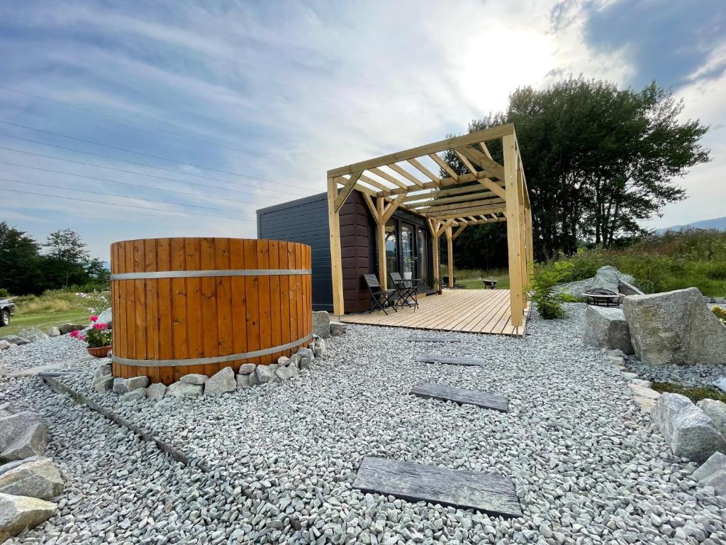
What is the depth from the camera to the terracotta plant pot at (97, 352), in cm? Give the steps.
Edge pixels: (87, 350), (111, 348)
True size parallel to the image plane ~ 27.4 cm
Apparent size = sqrt((111 - 87)**2 + (350 - 348)**2) = 24 px
Focal length ~ 300 px
Depth = focal length * true size / apparent size = 300 * 27.4 / 24 = 342.5 cm
